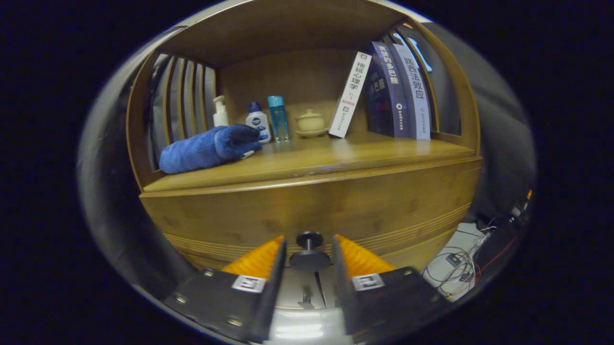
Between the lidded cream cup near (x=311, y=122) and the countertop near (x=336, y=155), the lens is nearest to the countertop.
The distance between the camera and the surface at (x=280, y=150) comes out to 10.0 in.
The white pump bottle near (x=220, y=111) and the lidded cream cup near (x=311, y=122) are 10.1 in apart.
